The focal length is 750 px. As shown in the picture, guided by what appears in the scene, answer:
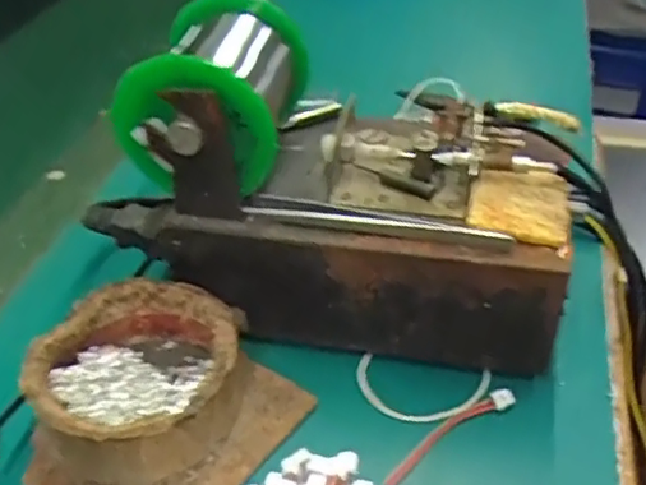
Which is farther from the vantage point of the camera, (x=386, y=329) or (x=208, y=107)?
(x=386, y=329)

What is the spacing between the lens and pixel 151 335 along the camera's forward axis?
36.4 cm

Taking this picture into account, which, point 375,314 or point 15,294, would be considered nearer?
point 375,314

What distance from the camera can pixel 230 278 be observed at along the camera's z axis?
13.65 inches

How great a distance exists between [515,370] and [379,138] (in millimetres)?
129

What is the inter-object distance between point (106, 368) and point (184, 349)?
38mm

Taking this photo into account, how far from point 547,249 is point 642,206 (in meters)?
0.964

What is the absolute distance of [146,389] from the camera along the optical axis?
33.5 centimetres

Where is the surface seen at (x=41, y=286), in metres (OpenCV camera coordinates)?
(-0.148, 0.023, 0.399)

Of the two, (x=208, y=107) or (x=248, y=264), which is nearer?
(x=208, y=107)

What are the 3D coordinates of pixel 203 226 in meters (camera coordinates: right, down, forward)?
(-0.053, -0.007, 0.332)

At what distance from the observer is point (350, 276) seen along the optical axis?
12.91 inches

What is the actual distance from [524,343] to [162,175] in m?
0.179

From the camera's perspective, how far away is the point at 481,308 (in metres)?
0.327

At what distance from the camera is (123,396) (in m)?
0.331

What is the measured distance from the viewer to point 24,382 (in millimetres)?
296

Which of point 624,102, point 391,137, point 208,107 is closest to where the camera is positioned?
point 208,107

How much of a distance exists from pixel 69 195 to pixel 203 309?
163 millimetres

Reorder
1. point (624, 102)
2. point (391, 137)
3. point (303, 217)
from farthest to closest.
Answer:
point (624, 102)
point (391, 137)
point (303, 217)

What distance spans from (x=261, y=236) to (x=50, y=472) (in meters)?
0.129

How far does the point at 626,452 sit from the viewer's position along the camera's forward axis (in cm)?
31.8

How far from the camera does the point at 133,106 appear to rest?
1.036 ft

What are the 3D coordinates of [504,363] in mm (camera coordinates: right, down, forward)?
(84, 56, 345)
